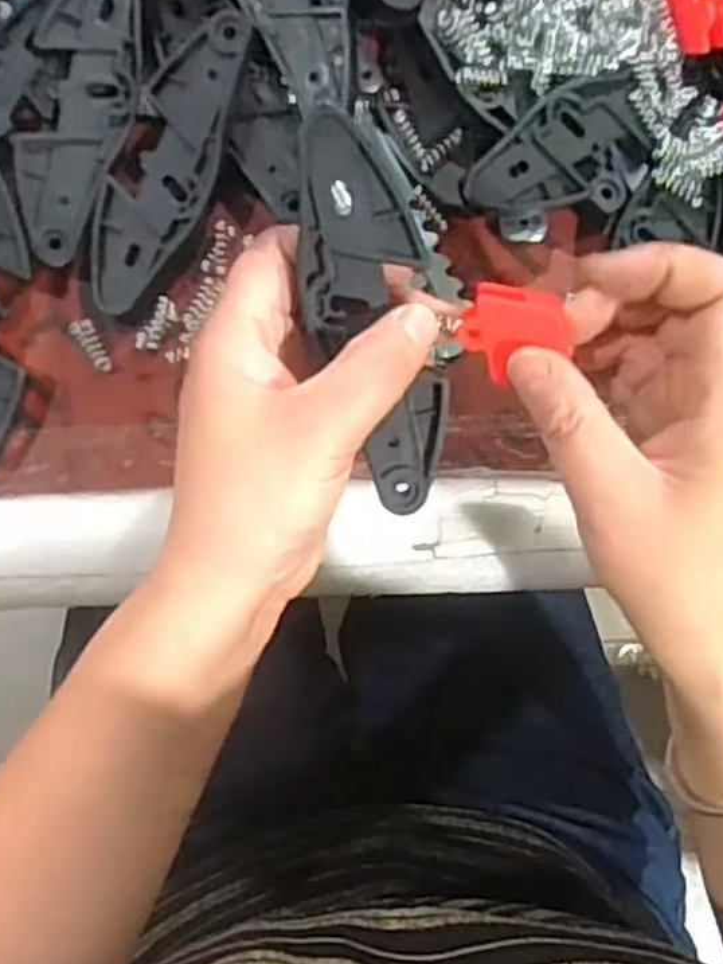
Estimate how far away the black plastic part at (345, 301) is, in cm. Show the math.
Endpoints: (350, 114), (388, 511)
True size ≈ 12.9 cm
Size in the image = √((388 - 350)² + (511 - 114)²) = 399 px
Focal length ≈ 900 px
Distance from the camera = focal length × true size / size in the image = 900 × 12.9 / 399 = 29.1 cm
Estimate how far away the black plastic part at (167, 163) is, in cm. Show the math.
Endpoints: (238, 10), (107, 320)
True size ≈ 13.5 cm
Size in the image = √((238 - 107)² + (320 - 10)²) = 337 px
Distance from the camera = focal length × true size / size in the image = 900 × 13.5 / 337 = 36.1 cm
